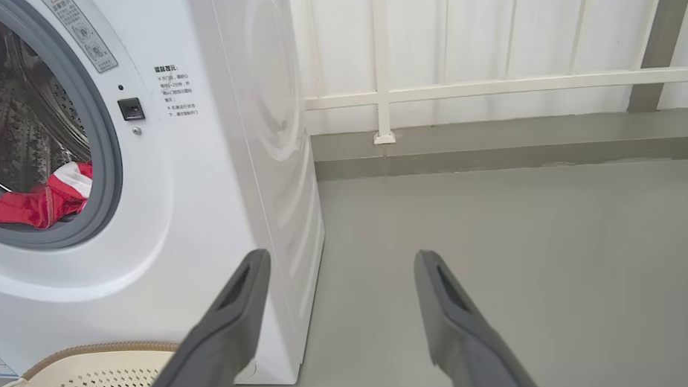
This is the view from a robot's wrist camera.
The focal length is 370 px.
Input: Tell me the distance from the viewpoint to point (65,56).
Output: 35.3 centimetres
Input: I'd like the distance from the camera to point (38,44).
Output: 34.6 centimetres
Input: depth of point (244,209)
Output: 40.5 centimetres
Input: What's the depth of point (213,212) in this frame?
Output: 40.6 centimetres
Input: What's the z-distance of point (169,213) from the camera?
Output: 41.1 centimetres
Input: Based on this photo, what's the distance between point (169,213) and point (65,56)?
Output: 18.1 centimetres
